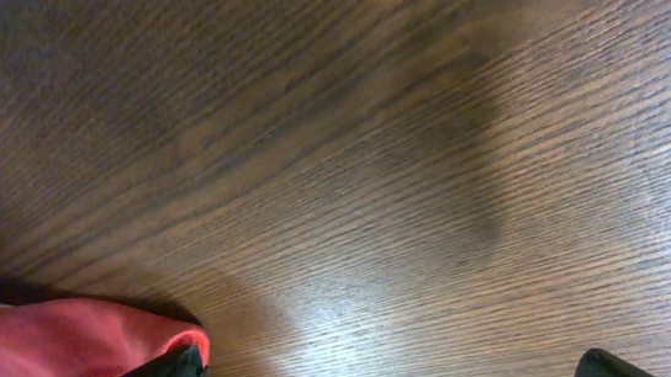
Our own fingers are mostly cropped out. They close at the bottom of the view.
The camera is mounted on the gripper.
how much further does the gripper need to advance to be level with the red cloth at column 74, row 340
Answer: 80 millimetres.
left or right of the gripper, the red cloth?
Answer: Left.
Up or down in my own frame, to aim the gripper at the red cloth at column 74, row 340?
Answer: Down.
